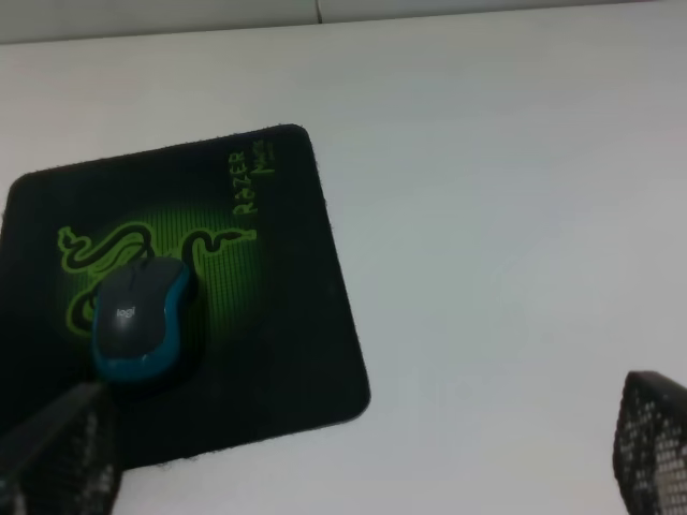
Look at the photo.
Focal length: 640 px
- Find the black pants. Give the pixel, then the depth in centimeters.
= not in the image
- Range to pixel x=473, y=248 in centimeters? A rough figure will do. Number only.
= 45
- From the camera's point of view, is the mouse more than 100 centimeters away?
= no
